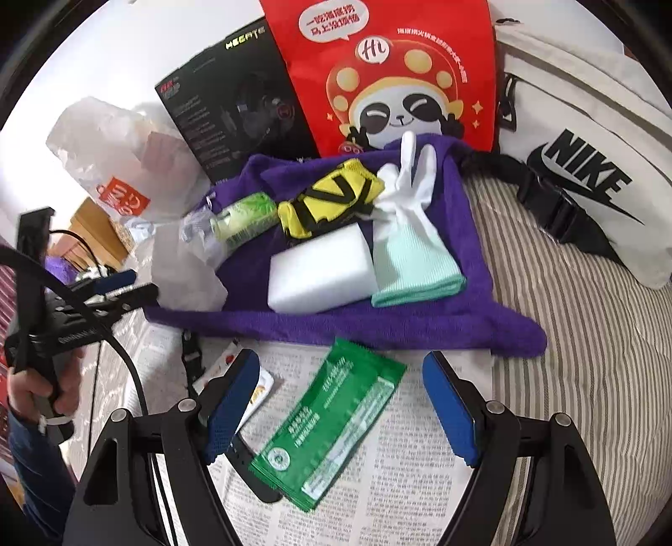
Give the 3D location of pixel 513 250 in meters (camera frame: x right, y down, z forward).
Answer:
(0.156, -0.031, 0.196)

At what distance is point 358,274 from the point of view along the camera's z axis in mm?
172

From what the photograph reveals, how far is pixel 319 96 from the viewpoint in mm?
243

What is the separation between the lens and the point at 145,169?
0.945 feet

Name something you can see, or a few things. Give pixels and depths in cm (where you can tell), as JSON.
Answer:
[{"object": "small orange sachet", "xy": [261, 387]}, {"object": "printed paper sheet", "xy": [420, 462], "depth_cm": 12.8}, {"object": "white sponge", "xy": [319, 277], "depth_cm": 18.1}, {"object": "green packet", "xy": [332, 424], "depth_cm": 15.7}, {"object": "white glove", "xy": [412, 219], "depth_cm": 20.7}]

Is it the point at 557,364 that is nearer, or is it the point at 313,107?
the point at 557,364

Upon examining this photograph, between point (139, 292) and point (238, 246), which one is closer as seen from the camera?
point (139, 292)

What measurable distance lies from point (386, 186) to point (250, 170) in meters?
0.18

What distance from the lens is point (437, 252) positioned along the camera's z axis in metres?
0.19

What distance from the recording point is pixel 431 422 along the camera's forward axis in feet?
0.46

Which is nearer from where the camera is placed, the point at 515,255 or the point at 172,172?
the point at 515,255

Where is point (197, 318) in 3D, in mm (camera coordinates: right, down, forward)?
(-128, 29, 202)

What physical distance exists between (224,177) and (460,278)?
393mm

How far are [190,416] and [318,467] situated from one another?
0.383ft

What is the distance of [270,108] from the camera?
0.880 ft

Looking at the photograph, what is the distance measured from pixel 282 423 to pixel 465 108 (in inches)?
13.61

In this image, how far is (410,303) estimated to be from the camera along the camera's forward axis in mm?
186

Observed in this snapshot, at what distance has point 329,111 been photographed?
10.11 inches
